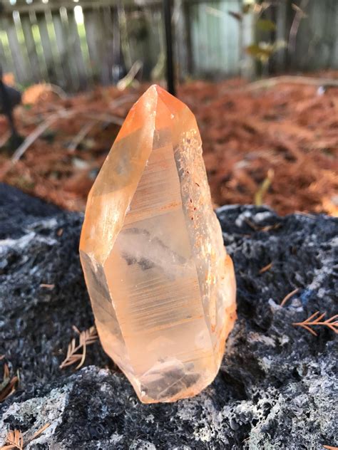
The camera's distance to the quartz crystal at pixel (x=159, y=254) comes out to 20.3 cm.
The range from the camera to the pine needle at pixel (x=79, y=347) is 23.6 cm.
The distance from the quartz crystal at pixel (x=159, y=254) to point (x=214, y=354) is 4.5 cm.
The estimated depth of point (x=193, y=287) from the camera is 20.8 cm.
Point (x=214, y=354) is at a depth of 21.9 cm.
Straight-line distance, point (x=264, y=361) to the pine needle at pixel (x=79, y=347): 7.3 cm.
